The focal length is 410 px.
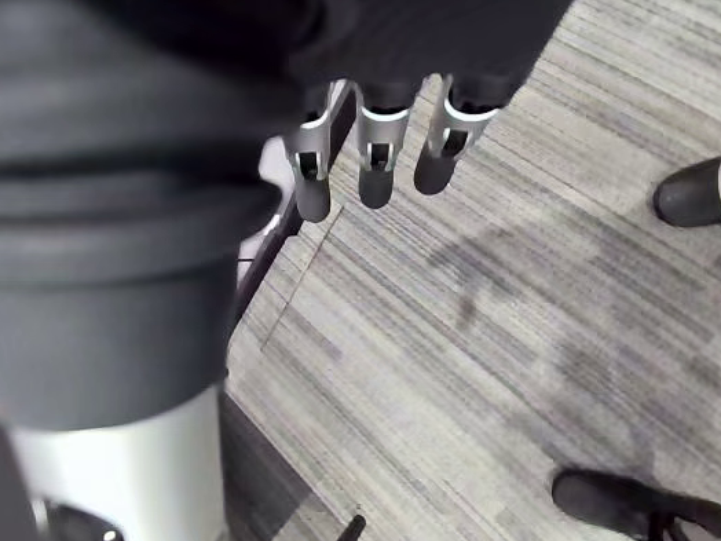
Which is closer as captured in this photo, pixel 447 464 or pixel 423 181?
pixel 423 181

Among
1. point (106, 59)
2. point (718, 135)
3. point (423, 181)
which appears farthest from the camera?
point (718, 135)

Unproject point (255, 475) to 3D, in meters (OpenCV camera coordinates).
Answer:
(-0.210, 0.409, 0.789)

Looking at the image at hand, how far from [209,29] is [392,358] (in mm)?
646

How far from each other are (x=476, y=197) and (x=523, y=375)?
0.258 meters

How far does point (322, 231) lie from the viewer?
708mm

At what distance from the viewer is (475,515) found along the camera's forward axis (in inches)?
24.42

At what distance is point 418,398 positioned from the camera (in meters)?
0.646

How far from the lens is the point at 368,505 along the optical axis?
2.235ft

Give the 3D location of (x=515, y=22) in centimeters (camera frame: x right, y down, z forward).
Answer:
(2.3, -3.8, 6.8)

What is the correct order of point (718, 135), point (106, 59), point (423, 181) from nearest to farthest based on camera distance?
point (106, 59)
point (423, 181)
point (718, 135)

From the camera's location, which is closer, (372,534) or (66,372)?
(66,372)

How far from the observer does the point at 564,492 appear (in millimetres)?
550

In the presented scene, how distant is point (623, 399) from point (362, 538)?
464 millimetres

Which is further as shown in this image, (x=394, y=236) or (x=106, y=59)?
(x=394, y=236)

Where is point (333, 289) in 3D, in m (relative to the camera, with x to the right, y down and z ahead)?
(-0.047, 0.032, 0.700)

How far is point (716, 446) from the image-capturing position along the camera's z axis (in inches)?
20.17

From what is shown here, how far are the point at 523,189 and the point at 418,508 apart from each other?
0.510 meters

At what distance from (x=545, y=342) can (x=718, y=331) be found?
0.181m

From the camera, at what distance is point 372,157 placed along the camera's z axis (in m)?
0.160

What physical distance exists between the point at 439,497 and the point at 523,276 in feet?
1.193

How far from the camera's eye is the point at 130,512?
5.1 centimetres

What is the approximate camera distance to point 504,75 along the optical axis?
8.9 centimetres
